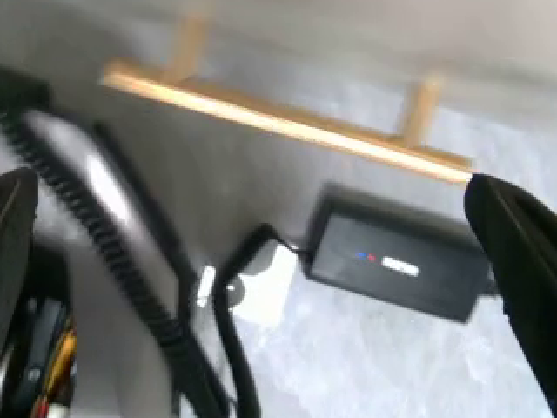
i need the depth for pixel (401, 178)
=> 72.3 cm
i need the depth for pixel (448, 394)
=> 79.6 cm
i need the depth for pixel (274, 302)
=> 74.5 cm
